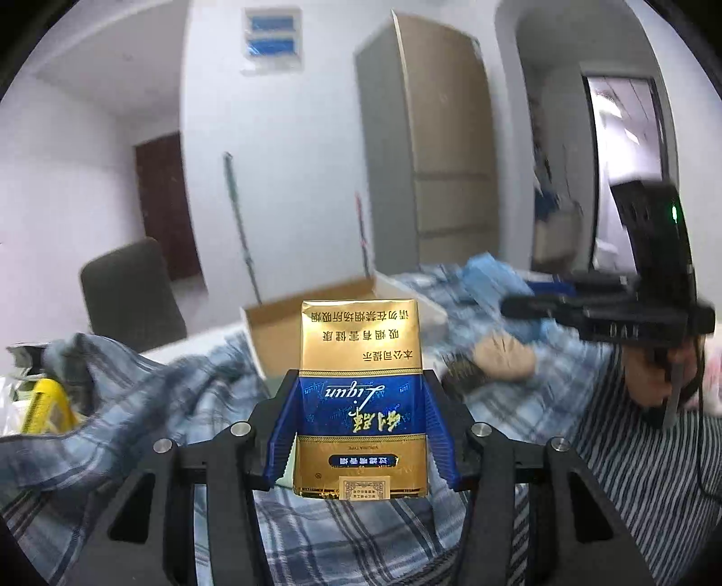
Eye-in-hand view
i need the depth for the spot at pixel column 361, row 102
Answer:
48 inches from the camera.
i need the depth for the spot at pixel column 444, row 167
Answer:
41 inches from the camera.
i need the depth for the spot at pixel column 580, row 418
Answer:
8 inches from the camera.
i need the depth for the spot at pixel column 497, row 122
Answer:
50 inches from the camera.
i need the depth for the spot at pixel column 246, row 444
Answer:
3 inches from the camera.
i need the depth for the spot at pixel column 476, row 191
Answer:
46 inches from the camera.
